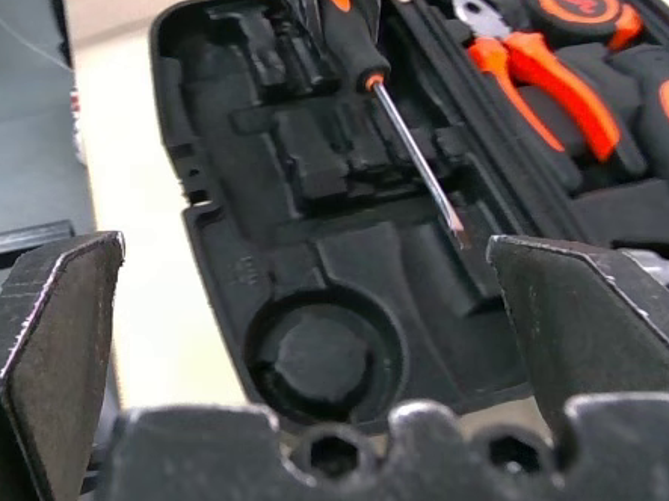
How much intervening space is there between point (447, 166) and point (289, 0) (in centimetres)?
11.6

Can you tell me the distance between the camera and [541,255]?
0.297ft

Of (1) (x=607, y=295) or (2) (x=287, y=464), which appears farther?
(1) (x=607, y=295)

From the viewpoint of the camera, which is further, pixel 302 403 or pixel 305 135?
pixel 305 135

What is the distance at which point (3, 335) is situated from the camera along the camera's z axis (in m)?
0.06

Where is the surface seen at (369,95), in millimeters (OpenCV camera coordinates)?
(17, -79, 307)

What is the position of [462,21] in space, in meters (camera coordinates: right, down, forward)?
(0.070, -0.125, 0.332)

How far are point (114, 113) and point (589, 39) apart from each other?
10.30 inches

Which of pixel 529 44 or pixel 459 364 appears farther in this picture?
pixel 529 44

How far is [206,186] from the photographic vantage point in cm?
25.9

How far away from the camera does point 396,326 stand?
232mm

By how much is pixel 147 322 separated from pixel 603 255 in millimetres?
200

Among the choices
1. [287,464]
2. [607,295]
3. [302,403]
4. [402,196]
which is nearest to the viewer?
[287,464]

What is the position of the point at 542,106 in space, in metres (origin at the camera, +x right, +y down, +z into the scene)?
(0.104, -0.073, 0.311)

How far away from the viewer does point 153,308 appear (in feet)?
0.81

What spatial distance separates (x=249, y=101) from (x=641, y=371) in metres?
0.27

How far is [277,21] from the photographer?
0.33m

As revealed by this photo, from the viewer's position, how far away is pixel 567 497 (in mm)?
47

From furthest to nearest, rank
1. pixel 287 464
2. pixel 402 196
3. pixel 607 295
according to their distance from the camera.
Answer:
pixel 402 196 > pixel 607 295 > pixel 287 464

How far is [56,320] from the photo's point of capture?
0.07 m

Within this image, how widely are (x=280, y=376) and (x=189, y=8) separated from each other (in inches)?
8.38

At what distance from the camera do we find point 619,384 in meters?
0.07

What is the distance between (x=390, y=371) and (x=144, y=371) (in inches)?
3.79
